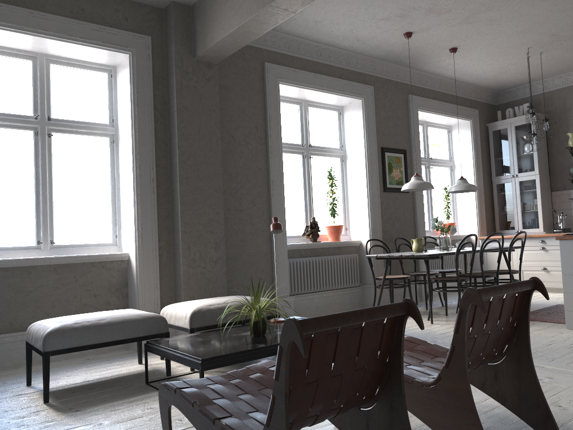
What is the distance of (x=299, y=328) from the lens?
1.34 metres

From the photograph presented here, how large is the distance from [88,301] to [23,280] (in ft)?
1.85

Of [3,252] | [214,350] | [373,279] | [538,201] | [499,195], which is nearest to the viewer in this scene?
[214,350]

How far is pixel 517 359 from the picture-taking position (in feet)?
7.29

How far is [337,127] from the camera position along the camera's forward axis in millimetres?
6902

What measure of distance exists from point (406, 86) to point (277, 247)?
332cm

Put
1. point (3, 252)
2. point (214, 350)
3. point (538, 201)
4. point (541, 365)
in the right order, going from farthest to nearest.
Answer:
point (538, 201) → point (3, 252) → point (541, 365) → point (214, 350)

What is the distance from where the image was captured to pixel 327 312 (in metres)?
6.25

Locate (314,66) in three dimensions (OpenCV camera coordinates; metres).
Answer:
(0.35, -1.83, 6.17)

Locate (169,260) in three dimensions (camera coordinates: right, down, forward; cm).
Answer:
(-113, 44, 487)

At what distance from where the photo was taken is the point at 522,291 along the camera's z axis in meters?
2.18

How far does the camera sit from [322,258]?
6.17m

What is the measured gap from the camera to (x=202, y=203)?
490 cm

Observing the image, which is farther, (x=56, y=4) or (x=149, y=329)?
(x=56, y=4)

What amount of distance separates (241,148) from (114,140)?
1.29 m

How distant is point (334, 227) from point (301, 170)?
85cm

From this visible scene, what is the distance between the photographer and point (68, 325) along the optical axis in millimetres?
3319

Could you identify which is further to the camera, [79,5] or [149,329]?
[79,5]

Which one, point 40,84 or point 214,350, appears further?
point 40,84

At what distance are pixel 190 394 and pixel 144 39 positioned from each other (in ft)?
12.8

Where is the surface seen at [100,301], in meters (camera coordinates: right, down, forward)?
(-1.71, 0.79, 4.68)

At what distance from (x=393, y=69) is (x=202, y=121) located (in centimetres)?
327

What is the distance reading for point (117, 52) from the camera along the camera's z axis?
4724 millimetres
